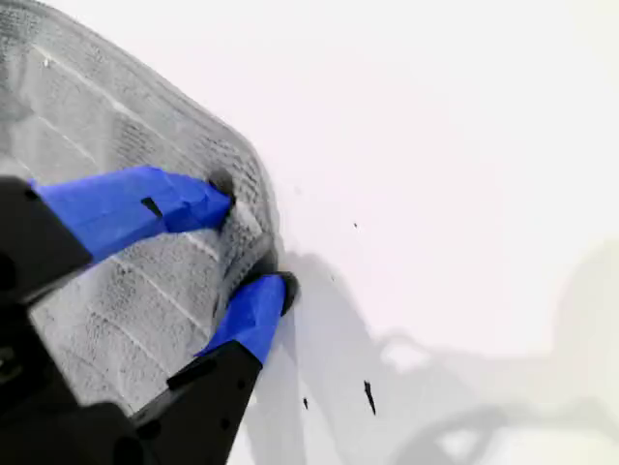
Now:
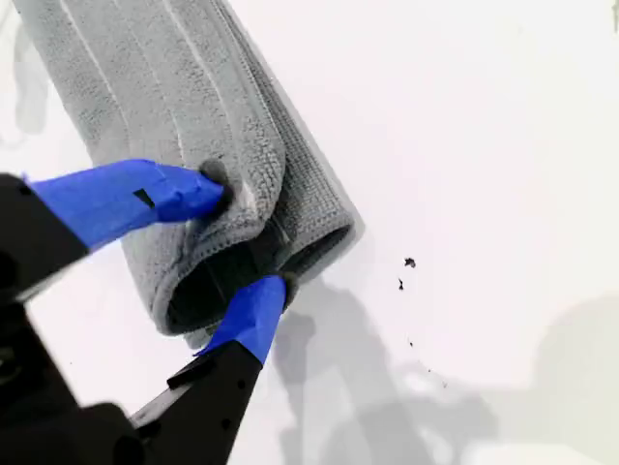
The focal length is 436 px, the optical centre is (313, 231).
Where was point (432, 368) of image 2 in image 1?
out of view
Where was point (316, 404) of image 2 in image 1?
out of view
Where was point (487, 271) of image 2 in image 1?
out of view
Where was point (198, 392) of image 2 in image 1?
on the gripper
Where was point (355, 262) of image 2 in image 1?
out of view
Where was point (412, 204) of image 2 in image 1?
out of view
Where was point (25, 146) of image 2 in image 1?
out of view
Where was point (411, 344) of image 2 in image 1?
out of view
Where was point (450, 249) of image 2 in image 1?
out of view
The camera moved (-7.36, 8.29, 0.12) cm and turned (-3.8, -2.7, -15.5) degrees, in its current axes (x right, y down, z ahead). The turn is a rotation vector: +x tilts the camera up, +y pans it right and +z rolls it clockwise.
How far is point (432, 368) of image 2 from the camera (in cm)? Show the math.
Match in image 1: out of view, so can't triangulate
Estimated depth ≈ 15.7 cm
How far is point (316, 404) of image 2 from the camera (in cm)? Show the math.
Match in image 1: out of view, so can't triangulate
Estimated depth ≈ 18.4 cm
